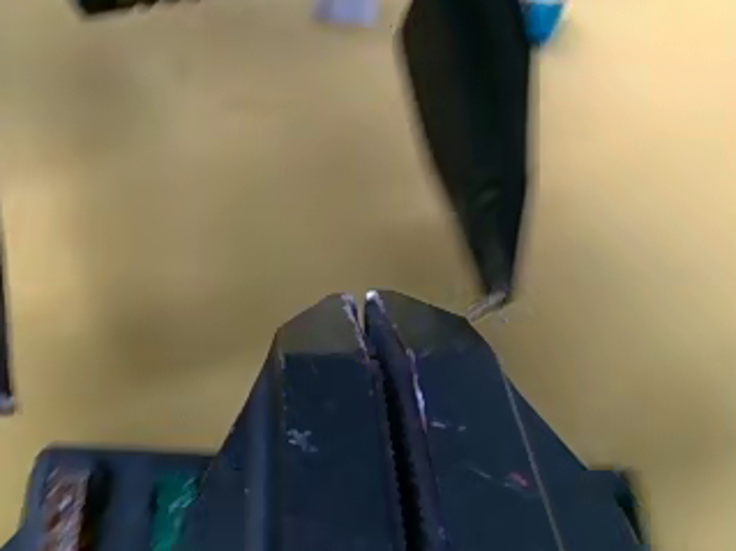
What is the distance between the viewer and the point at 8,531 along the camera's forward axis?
0.137 metres

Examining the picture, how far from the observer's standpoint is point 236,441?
2.73 inches

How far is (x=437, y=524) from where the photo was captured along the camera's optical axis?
63 mm

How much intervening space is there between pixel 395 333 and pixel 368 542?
0.075 feet

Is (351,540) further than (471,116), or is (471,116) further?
(471,116)

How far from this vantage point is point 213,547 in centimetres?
6.0

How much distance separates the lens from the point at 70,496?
11.9 cm

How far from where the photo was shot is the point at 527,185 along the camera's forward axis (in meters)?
0.137

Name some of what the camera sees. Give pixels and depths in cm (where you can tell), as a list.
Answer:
- teal fuse (543, 21)
- grey fuse (342, 3): 22.9 cm

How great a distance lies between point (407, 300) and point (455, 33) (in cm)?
6.7

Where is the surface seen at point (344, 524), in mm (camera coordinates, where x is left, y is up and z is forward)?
(2, -17, 61)

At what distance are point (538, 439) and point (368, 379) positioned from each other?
0.014m

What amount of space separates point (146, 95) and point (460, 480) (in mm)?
151

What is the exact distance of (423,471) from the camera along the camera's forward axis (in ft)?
0.217

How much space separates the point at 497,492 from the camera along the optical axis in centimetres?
6.5

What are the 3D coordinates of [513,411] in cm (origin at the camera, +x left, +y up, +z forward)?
(-1.1, -1.0, 7.1)
